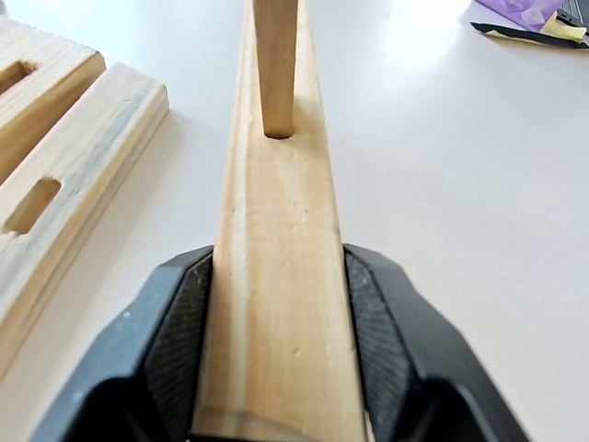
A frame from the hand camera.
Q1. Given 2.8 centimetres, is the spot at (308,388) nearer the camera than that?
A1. nope

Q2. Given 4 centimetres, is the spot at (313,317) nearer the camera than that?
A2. nope

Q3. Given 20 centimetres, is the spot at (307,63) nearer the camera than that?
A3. yep

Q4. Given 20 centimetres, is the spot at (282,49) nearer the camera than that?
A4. yep

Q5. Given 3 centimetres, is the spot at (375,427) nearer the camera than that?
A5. nope

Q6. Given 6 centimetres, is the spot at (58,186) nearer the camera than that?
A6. nope

